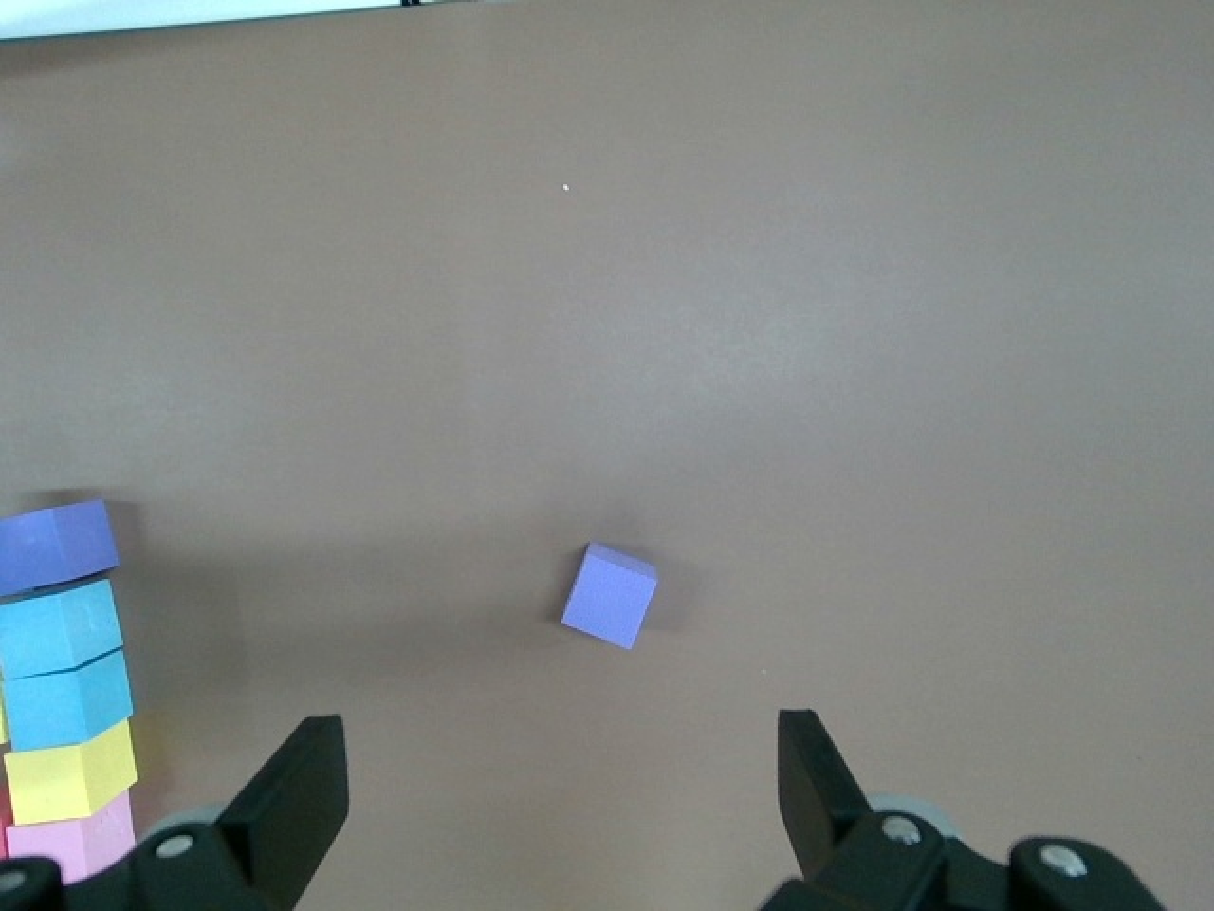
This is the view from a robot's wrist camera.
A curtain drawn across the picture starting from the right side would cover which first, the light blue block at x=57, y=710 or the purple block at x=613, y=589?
the purple block

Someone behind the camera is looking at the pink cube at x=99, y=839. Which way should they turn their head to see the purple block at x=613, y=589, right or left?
right

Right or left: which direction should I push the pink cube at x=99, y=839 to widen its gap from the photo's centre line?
left

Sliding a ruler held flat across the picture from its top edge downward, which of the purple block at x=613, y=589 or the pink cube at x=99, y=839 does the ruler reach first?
the purple block

